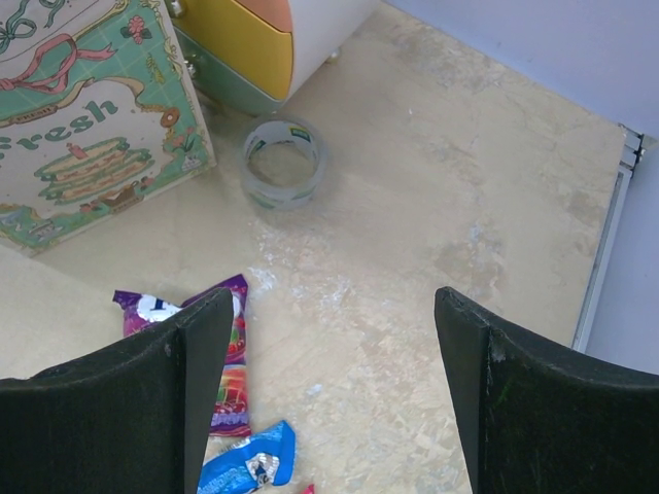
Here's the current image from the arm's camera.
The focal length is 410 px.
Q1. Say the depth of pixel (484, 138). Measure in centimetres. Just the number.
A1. 52.1

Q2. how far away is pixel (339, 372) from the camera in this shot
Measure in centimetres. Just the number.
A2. 41.6

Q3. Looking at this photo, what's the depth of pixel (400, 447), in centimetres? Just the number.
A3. 40.5

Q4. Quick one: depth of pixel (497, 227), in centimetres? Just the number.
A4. 49.0

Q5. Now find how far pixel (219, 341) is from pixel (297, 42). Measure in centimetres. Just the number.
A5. 27.1

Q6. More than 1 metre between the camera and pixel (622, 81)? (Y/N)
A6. N.

